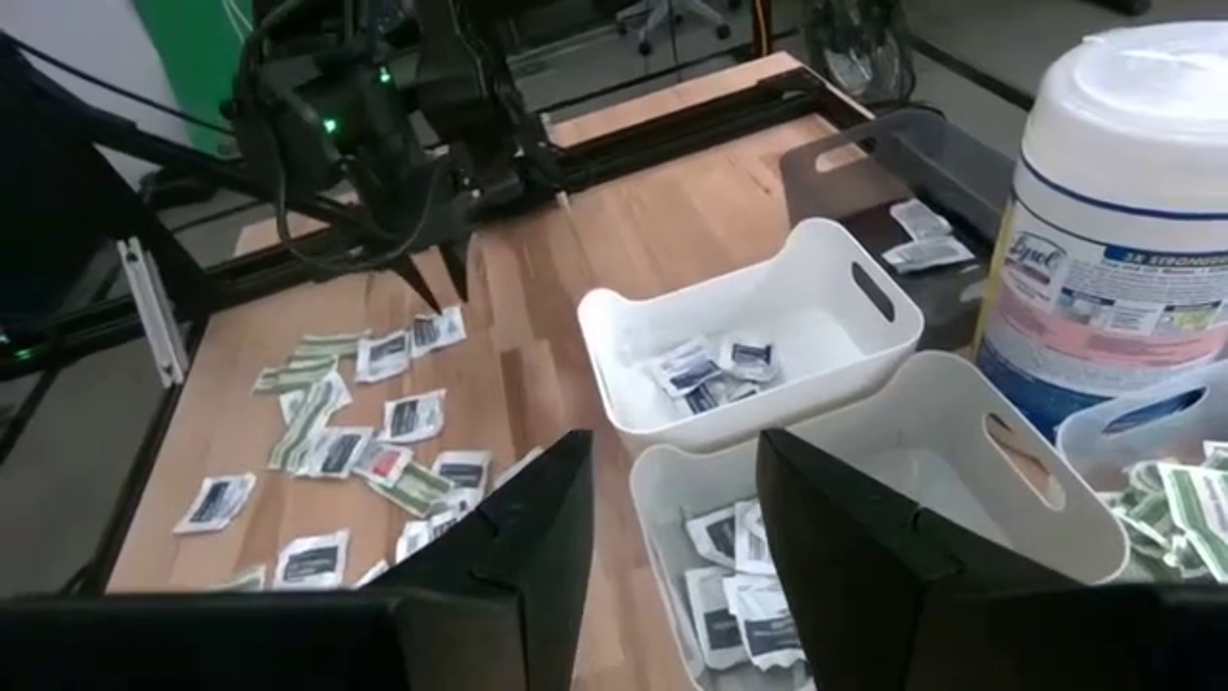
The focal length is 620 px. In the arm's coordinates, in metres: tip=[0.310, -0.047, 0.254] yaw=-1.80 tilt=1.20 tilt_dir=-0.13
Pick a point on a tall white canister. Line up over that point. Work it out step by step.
Tall white canister: at (1106, 296)
Where the gripper would land: below the image
Gap right in the image ≈ 0.177 m
Gap up in the image ≈ 0.150 m
Image right, in the arm's axes = (cos(yaw), sin(yaw)) = (cos(-1.80), sin(-1.80)) = (-0.227, -0.974)
Image up, in the arm's axes = (-sin(yaw), cos(yaw)) = (0.974, -0.227)
Move = gap right × image right + gap up × image up = 0.177 × (-0.227, -0.974) + 0.150 × (0.974, -0.227) = (0.106, -0.206) m
Target = tip + move = (0.310, -0.047) + (0.106, -0.206) = (0.416, -0.253) m
Length of the move = √(0.106² + (-0.206)²) = 0.232 m
Already lined up (within 0.02 m)? 0.232 ≥ 0.02, so no
